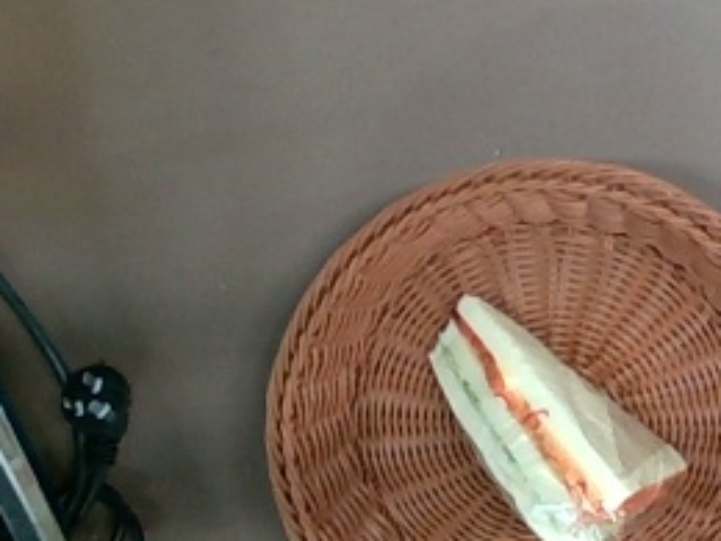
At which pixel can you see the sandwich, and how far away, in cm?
(550,436), 49.7 cm

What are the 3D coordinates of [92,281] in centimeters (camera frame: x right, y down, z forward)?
(-14.5, 0.6, 63.8)

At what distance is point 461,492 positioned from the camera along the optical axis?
60.3 cm

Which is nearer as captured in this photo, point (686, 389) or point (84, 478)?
point (686, 389)

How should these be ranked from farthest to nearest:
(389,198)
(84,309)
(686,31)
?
(84,309)
(389,198)
(686,31)

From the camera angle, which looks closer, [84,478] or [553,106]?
[553,106]

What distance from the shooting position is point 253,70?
598mm

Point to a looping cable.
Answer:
(120,503)

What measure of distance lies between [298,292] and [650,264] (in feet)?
0.643

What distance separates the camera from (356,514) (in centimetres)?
60.5

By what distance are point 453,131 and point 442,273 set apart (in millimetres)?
77

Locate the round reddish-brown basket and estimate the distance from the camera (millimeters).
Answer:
(381, 503), 613 millimeters

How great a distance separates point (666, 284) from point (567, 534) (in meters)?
0.153

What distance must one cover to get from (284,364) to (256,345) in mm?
63

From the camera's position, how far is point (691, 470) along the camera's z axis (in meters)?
0.575

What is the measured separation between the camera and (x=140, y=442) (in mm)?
651

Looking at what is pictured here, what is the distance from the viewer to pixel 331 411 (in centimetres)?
59.3

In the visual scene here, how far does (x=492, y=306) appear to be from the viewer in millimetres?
575

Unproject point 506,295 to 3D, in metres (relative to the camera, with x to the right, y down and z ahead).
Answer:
(0.079, 0.013, 0.576)

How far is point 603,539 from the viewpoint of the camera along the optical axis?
473 millimetres
